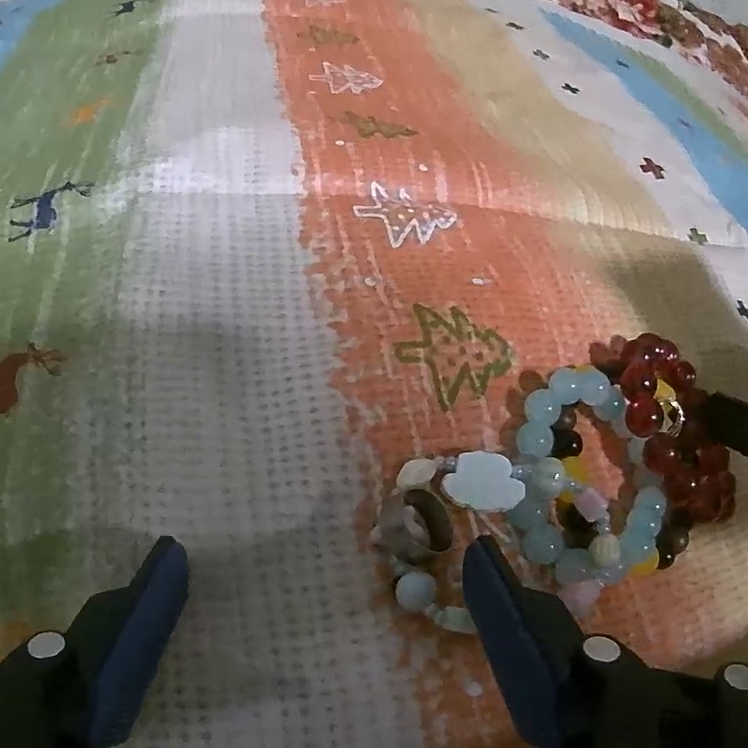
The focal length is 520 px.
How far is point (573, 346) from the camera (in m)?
0.172
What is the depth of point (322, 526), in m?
0.129
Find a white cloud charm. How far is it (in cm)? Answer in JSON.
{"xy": [482, 484], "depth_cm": 13.5}
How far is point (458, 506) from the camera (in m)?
0.136
